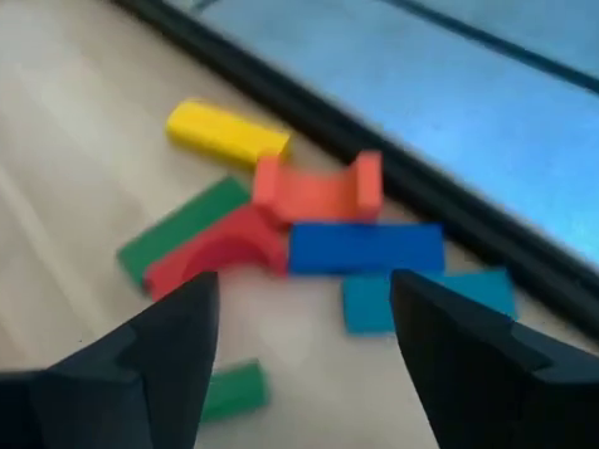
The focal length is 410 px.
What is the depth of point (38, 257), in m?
0.234
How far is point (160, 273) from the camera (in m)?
0.188
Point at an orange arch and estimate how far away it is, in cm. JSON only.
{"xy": [320, 189], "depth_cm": 21.4}
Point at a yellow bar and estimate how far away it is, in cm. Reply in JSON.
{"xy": [227, 132], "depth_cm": 24.0}
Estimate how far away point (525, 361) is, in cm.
6.1
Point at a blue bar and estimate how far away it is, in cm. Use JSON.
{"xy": [365, 245], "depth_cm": 19.8}
